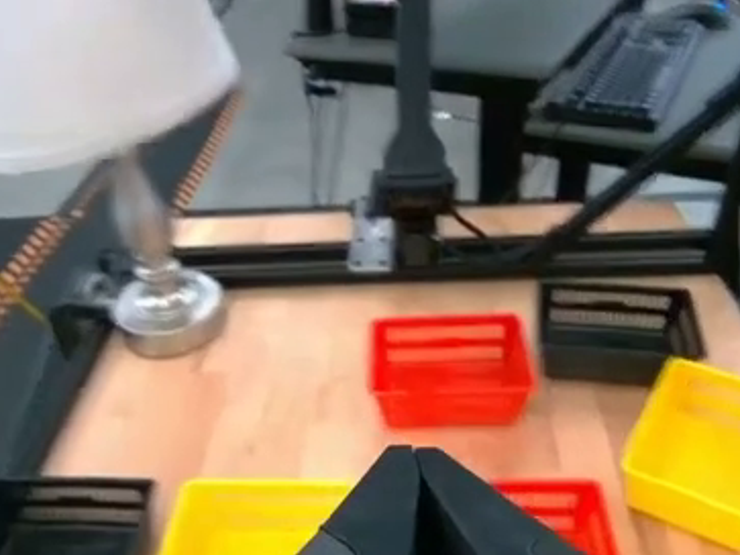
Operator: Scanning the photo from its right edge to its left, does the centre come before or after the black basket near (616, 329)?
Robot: after
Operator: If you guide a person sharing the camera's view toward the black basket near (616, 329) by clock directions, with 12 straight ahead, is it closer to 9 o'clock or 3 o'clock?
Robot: 3 o'clock
